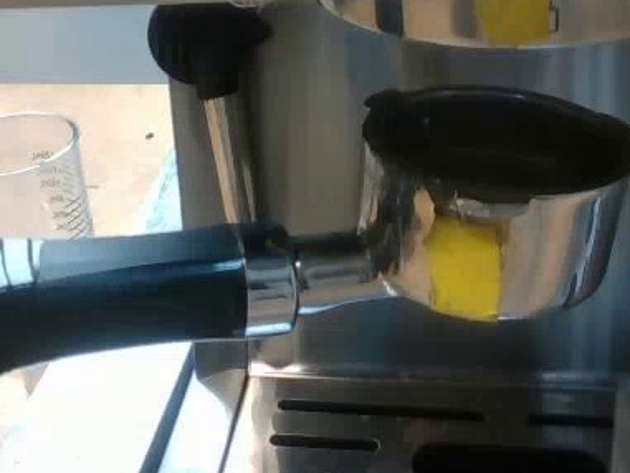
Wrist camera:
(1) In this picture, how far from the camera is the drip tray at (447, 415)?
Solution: roughly 32.5 centimeters
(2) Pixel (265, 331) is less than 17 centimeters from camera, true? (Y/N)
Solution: N
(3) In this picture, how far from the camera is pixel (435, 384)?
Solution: roughly 33.4 centimeters
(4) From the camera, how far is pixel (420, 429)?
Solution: roughly 31.7 centimeters
